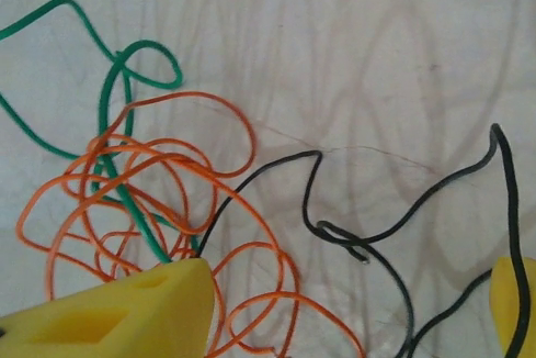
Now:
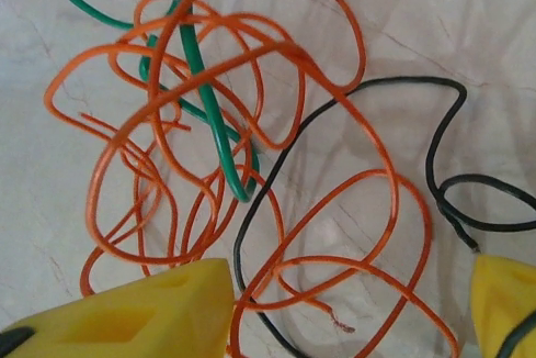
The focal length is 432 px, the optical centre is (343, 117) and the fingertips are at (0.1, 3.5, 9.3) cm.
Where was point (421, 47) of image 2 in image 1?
[291, 132]
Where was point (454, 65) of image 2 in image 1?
[313, 140]
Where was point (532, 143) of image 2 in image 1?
[369, 184]
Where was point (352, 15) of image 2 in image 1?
[244, 118]
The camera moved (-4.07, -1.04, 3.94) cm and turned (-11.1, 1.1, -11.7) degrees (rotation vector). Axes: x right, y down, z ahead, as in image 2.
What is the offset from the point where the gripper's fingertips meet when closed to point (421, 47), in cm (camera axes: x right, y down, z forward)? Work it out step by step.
Match in image 1: (291, 132)
Lens distortion: small
Without the rotation = (291, 132) rotated by (11.1, -1.1, 11.7) degrees = (288, 36)
Parallax in x = 288 - 421 = -133 px
Pixels from centre = 288 - 343 = -55 px
Depth = (focal length * move right - pixels from centre * move ahead) / parallax = (432 * (-4.07) - (-55) * 3.94) / (-133) = (-1758.24 - (-216.7)) / (-133) = -1541.54 / (-133) = 11.6 cm
Right of the camera = (x - centre x) * depth / focal length = (421 - 343) * 11.6 / 432 = 2.1 cm
Down from the camera = (y - centre y) * depth / focal length = (47 - 117) * 11.6 / 432 = -1.9 cm
Offset = (right, down, depth) - fingertips = (2.1, -1.9, 11.6) - (0.1, 3.5, 9.3) = (2.0, -5.4, 2.3) cm
Between the fingers? no
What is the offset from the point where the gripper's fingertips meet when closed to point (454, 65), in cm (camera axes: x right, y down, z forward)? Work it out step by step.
Match in image 1: (313, 140)
Lens distortion: small
Without the rotation = (313, 140) rotated by (11.1, -1.1, 11.7) degrees = (309, 49)
Parallax in x = 309 - 454 = -145 px
Pixels from centre = 309 - 343 = -34 px
Depth = (focal length * move right - pixels from centre * move ahead) / parallax = (432 * (-4.07) - (-34) * 3.94) / (-145) = (-1758.24 - (-133.96)) / (-145) = -1624.28 / (-145) = 11.2 cm
Right of the camera = (x - centre x) * depth / focal length = (454 - 343) * 11.2 / 432 = 2.9 cm
Down from the camera = (y - centre y) * depth / focal length = (65 - 117) * 11.2 / 432 = -1.3 cm
Offset = (right, down, depth) - fingertips = (2.9, -1.3, 11.2) - (0.1, 3.5, 9.3) = (2.8, -4.8, 1.9) cm
Between the fingers? no
